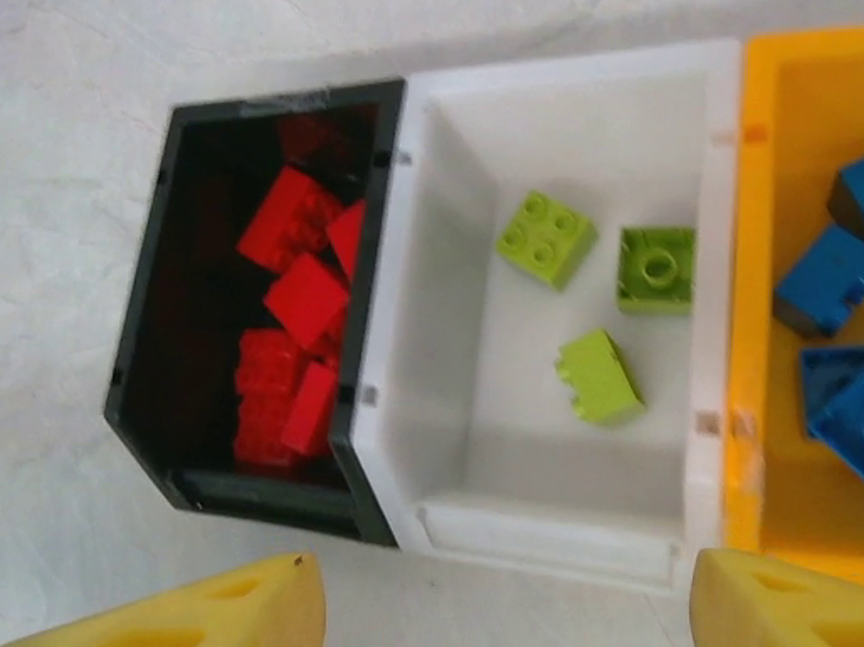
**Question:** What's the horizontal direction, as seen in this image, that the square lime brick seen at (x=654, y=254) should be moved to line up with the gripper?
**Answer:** Left

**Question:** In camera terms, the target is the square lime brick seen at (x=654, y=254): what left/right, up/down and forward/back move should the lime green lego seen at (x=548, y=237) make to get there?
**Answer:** Right: 4.0 centimeters, then down: 1.0 centimeters, then back: 2.1 centimeters

